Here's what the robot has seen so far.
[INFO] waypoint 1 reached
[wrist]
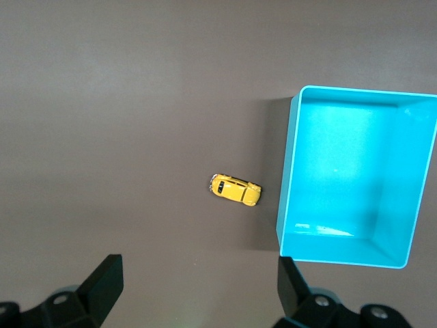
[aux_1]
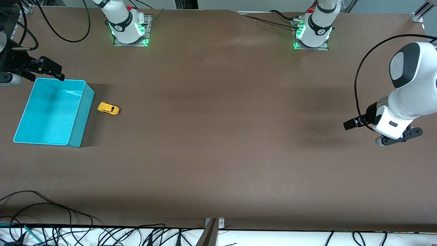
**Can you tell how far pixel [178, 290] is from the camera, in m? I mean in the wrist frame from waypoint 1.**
0.628 m

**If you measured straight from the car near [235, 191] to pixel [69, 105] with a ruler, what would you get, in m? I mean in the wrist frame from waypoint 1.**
0.398 m

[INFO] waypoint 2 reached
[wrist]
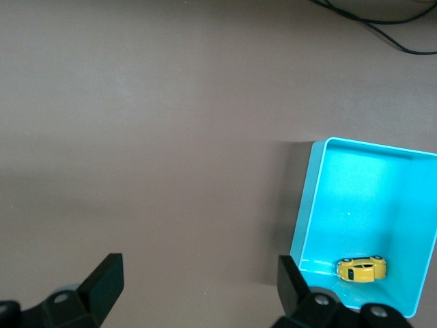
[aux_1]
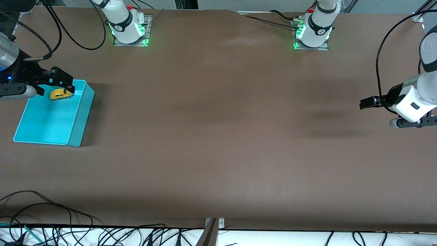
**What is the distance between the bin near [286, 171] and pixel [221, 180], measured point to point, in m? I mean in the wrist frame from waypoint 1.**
0.136 m

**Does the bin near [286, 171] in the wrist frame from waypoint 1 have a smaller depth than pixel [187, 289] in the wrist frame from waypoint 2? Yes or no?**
yes

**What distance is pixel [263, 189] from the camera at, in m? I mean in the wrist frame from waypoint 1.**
0.579 m

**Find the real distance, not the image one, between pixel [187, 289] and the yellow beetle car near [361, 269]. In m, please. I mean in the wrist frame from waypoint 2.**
0.396 m

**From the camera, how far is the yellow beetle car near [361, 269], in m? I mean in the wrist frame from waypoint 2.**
0.573 m

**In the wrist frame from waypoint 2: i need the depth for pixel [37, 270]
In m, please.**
0.628 m

